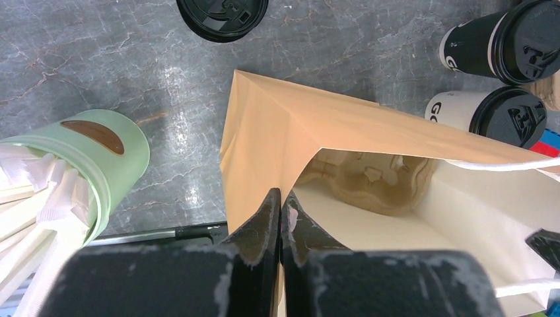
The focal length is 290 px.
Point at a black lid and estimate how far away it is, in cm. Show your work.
Position in the image: (220, 20)
Edge pixels: (185, 21), (260, 21)
Span in the image = 260 − 185 = 75 px
True span ≈ 7.8 cm
Depth = focal length × true span / span in the image = 290 × 7.8 / 75 = 30.2 cm
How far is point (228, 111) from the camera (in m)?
0.340
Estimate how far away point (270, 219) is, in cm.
10.0
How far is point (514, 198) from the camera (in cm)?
22.6
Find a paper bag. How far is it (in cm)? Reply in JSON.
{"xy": [483, 208], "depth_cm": 24.7}
